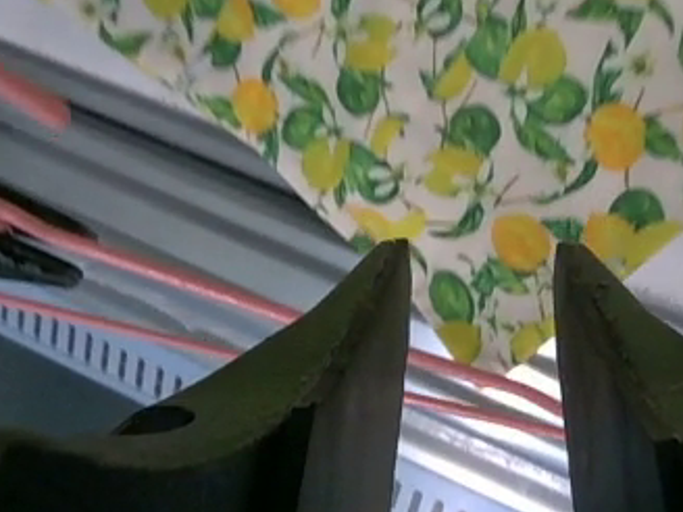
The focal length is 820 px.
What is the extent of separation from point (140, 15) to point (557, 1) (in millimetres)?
190

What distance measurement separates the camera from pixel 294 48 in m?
0.330

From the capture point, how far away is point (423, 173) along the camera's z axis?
1.032ft

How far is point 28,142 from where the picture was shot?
42.5 cm

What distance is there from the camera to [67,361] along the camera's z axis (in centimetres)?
45.5

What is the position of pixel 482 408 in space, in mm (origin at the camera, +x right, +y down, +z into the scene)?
(61, 66, 343)

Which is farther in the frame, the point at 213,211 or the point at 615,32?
the point at 213,211

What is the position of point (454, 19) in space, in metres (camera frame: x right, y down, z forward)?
(0.043, -0.093, 0.299)

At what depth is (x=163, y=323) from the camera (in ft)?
1.363

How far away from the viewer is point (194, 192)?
0.384m

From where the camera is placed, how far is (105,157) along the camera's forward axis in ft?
1.323

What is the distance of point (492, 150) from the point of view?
0.983ft

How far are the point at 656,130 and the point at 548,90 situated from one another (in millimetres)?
43

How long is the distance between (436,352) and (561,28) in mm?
148

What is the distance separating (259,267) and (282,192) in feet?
0.123

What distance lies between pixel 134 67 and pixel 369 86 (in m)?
0.125

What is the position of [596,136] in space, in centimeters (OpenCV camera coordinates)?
(9.2, -4.5, 27.6)

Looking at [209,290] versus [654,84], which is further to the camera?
[209,290]

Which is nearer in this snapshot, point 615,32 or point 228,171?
point 615,32

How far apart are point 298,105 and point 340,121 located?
0.020 m

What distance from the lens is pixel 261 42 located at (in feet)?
1.104
